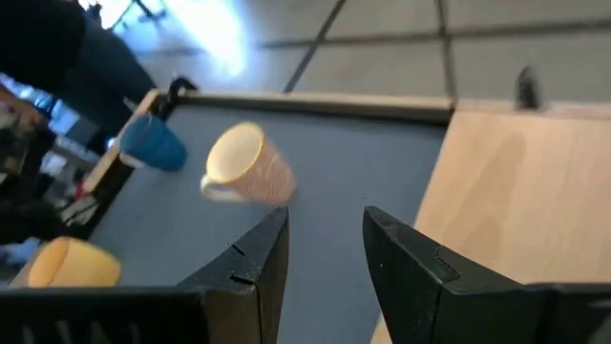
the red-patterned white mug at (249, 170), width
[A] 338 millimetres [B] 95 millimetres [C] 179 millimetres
B
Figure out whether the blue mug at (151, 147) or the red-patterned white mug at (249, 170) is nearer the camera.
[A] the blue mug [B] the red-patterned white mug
B
